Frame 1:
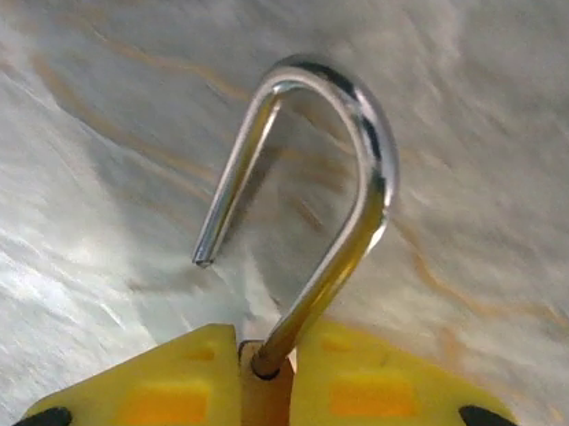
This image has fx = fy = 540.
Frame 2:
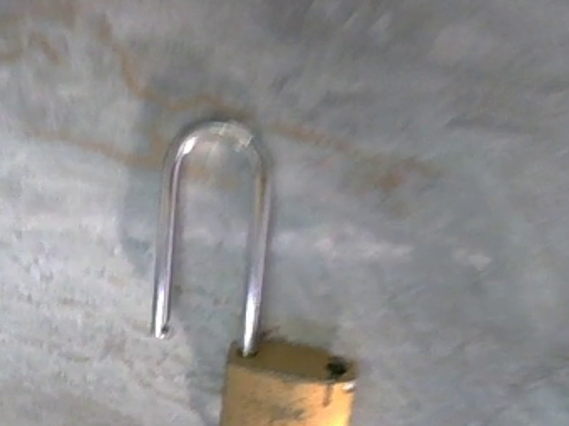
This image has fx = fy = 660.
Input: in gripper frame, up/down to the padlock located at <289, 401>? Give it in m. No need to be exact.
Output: 0.04 meters down
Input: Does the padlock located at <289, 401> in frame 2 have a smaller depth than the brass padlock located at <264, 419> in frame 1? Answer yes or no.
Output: no
